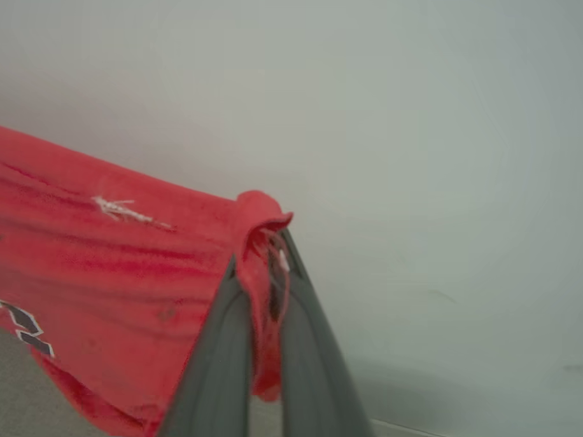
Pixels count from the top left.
For my depth test, please say which of pixel <554, 152> and pixel <386, 323> is the farther object. Answer in a sentence. Pixel <386, 323> is more distant.
Which is farther from the spot the photo was taken from, pixel <531, 90> or pixel <394, 282>? Answer in a sentence. Pixel <394, 282> is further away.
Please tell me whether pixel <531, 45> or pixel <204, 184> is farther from the camera. Tell me briefly. Pixel <204, 184>, I'd say.
Depth reading at pixel <501, 153>? Tell me briefly. Estimated at 21.0 cm.
Estimate the real-world distance between pixel <394, 282> and pixel <554, 152>. Tell me briefly. Somewhere around 15.2 cm.
If I drew a straight line from pixel <204, 184> to pixel <386, 323>, how long would it be? Tell me briefly. approx 23.4 cm
Compute the norm of the vector from pixel <501, 153> to pixel <531, 45>. Tell me briefly. Around 6.4 cm.
